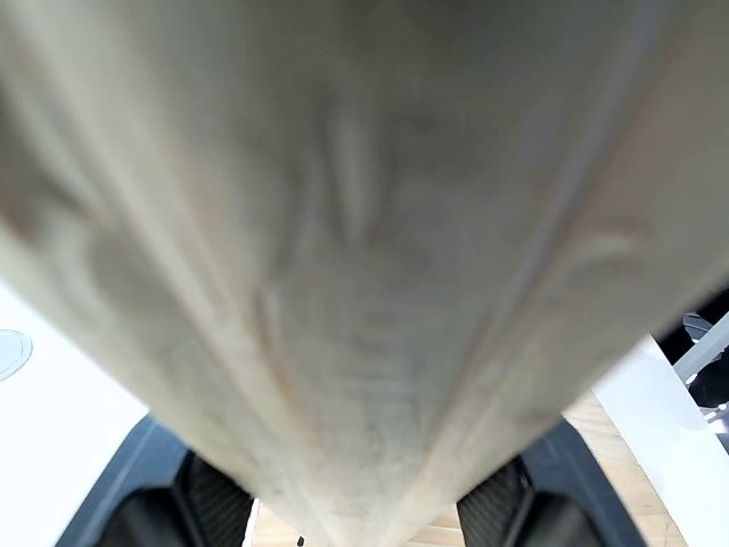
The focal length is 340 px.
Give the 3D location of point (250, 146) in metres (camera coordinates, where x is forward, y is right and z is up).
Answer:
(0.034, -0.011, 0.015)

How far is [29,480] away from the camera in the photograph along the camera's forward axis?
190 mm

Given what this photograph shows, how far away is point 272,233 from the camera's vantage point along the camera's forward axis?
3.7 centimetres

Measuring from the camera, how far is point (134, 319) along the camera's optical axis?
0.145 ft

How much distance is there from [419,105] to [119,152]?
0.032 metres

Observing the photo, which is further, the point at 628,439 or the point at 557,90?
the point at 628,439

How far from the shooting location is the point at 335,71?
0.030m

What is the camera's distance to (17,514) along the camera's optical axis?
0.177 meters

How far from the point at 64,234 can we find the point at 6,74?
0.017 m

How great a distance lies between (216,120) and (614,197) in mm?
41

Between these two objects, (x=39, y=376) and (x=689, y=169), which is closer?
(x=689, y=169)

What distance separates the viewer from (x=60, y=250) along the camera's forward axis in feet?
0.136

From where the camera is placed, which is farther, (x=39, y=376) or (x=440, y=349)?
(x=39, y=376)

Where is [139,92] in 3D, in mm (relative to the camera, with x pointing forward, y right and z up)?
(34, -22, 20)

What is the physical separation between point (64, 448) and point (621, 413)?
41.3 centimetres

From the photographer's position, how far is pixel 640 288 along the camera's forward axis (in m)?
0.042

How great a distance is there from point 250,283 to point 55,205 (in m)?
0.024

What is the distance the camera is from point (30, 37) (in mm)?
32

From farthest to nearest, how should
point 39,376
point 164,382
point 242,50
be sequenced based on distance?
1. point 39,376
2. point 164,382
3. point 242,50

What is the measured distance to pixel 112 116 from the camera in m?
0.036

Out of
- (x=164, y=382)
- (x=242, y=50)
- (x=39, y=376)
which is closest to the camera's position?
(x=242, y=50)

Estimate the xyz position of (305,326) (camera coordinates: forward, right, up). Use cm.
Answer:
(4.2, -0.7, -0.3)
